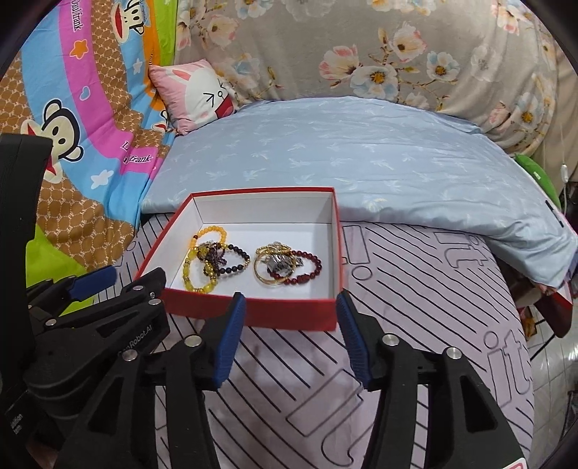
Query: distance from camera to the spot at (116, 137), in centimeters?
Result: 43.7 cm
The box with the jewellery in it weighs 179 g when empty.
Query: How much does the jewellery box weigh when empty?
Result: The jewellery box weighs 179 g when empty.
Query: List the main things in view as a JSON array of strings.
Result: ["black gripper", "open box", "beaded jewellery", "patterned table or mat", "cloth-covered bed or couch", "pillow", "floral fabric", "cartoon-print fabric"]
Query: So which is further, the red box at (252, 312) or the spot at (402, 160)?
Result: the spot at (402, 160)
Query: What's the distance from my viewpoint to the spot at (218, 309), in centimeters?
Result: 21.0 cm
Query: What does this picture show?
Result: A black robotic gripper is held over an open box of beaded jewellery on a patterned surface, with a bed or couch covered in pale blue cloth behind it.
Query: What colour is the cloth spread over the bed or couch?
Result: Light blue
